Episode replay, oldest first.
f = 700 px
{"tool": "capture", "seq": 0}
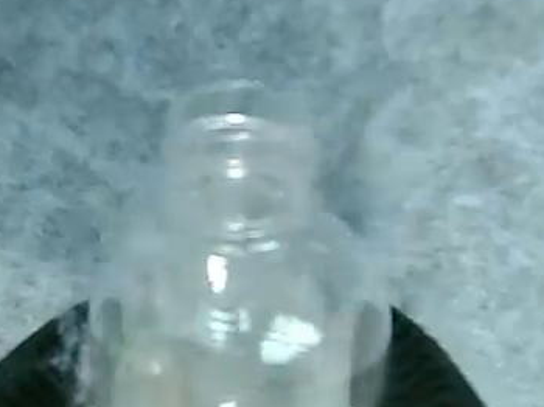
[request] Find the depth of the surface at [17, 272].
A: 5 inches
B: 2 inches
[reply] A
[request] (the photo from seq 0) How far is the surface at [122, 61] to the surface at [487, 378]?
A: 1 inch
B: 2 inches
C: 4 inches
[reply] C
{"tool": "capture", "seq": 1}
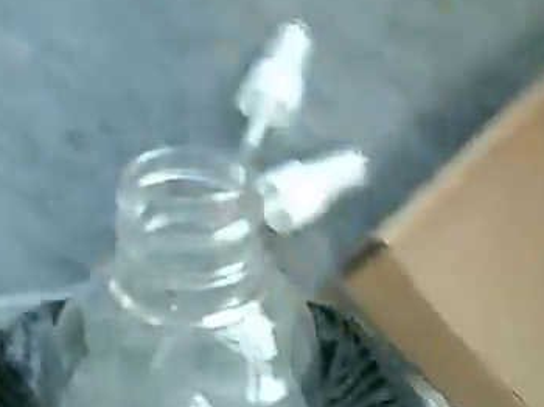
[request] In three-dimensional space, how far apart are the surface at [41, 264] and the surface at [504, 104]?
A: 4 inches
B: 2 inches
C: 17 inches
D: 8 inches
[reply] D
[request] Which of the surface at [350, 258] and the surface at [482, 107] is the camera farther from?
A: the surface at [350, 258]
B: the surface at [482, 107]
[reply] B
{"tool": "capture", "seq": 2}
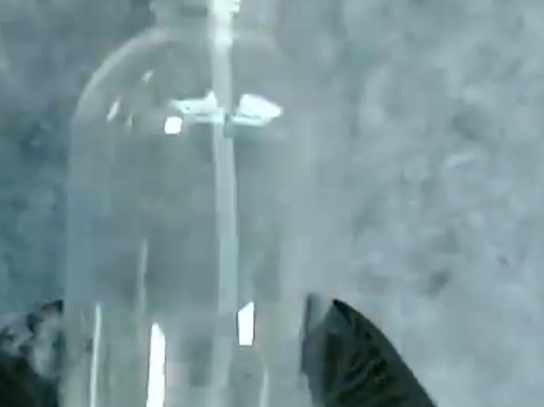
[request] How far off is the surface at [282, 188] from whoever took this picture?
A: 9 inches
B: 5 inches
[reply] B
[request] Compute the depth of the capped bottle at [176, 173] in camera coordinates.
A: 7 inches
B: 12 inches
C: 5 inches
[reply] C
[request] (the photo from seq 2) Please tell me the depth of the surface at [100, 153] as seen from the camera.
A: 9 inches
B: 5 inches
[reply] B
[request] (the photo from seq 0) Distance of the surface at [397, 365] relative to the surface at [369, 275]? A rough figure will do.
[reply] 1 inch
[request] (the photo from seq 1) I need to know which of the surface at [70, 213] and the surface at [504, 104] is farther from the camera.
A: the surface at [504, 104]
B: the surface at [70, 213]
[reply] A
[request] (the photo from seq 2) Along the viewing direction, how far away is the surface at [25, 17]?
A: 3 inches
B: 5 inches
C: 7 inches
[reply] B
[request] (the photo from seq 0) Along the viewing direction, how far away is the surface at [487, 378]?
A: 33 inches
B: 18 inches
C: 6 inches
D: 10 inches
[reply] C
